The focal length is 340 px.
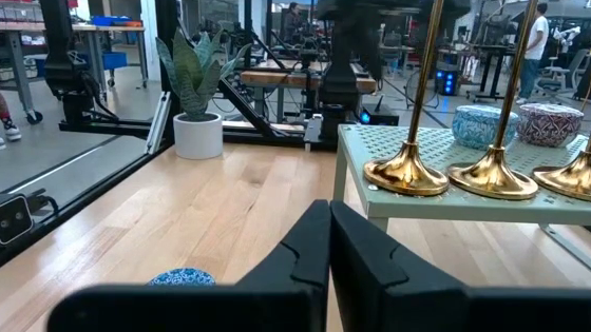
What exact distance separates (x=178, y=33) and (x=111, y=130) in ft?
1.15

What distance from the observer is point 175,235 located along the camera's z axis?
43.0cm

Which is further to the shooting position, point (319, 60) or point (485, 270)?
point (319, 60)

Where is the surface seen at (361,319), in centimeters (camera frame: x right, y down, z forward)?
(1.4, 3.3, 7.5)

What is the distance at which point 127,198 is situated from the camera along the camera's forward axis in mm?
515

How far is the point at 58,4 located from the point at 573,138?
95.7cm

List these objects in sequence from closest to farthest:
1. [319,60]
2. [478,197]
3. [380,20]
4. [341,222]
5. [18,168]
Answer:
1. [341,222]
2. [478,197]
3. [380,20]
4. [319,60]
5. [18,168]

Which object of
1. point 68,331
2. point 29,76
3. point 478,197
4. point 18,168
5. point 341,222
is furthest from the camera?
point 29,76

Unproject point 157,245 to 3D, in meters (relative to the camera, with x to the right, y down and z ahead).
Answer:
(-0.164, 0.094, 0.410)

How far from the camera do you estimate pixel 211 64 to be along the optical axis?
2.052 ft

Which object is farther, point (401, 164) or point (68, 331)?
point (401, 164)

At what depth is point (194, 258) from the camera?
1.272ft

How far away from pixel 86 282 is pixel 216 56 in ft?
1.63

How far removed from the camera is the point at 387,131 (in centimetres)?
41.3

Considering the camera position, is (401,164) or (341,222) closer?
(341,222)

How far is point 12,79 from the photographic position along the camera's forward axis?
346.7 centimetres

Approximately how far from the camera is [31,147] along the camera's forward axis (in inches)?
113.42

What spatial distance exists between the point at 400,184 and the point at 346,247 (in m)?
0.18

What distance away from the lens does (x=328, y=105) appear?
29.40 inches

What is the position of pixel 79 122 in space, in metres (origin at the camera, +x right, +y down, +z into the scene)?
(-0.509, -0.102, 0.806)

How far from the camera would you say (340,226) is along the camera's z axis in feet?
0.29

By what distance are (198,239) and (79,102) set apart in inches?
23.03

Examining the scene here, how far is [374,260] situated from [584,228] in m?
0.59
